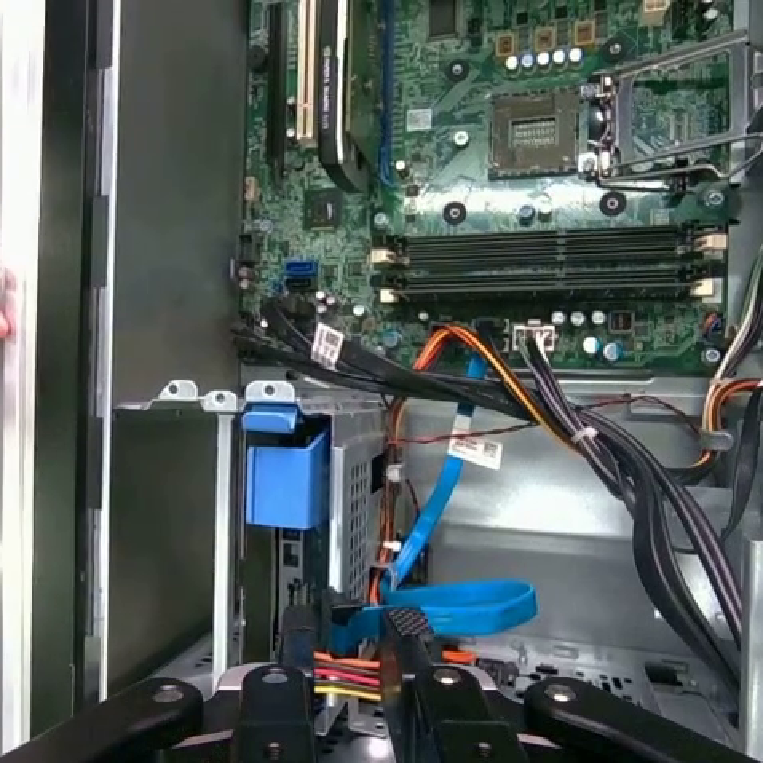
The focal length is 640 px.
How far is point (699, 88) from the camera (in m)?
0.294
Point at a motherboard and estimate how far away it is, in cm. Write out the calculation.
Position in the image: (457, 166)
Edge pixels: (245, 182), (732, 187)
Size in the image = √((732 - 245)² + (187 - 182)²) = 487 px
True size ≈ 24.5 cm
Distance = focal length · true size / size in the image = 640 · 24.5 / 487 = 32.2 cm
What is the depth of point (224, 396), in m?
0.218
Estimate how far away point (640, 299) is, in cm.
29.9
